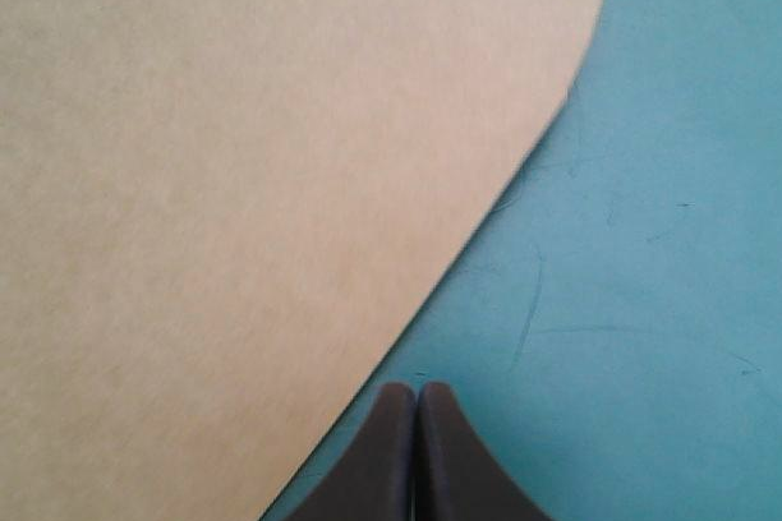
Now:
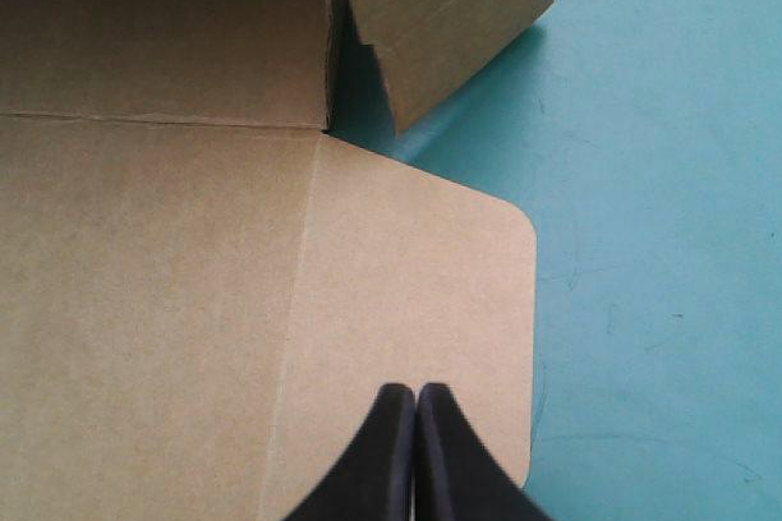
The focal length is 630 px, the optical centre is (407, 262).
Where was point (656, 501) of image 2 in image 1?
[650, 392]
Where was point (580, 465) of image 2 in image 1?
[574, 357]
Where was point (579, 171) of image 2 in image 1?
[586, 49]
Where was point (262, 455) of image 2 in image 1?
[246, 346]
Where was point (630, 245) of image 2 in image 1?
[637, 131]
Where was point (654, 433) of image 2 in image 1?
[652, 325]
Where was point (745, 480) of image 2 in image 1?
[743, 372]
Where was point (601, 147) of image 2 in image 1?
[611, 22]
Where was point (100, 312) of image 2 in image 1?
[69, 198]
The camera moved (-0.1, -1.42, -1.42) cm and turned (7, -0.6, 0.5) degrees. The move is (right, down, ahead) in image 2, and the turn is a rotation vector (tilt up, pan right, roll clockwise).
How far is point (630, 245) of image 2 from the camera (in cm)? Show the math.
Match in image 1: (637, 131)
Lens distortion: small
Corrected for the turn = (637, 131) rotated by (-7, 0.6, -0.5) degrees = (640, 207)
Parallax in y = 207 - 245 = -38 px
Pixels from centre = 207 - 262 = -55 px
Depth = (focal length × move down - pixels from centre × move ahead) / parallax = (630 × (-1.42) - (-55) × (-1.42)) / (-38) = (-894.6 - 78.1) / (-38) = -972.7 / (-38) = 25.6 cm
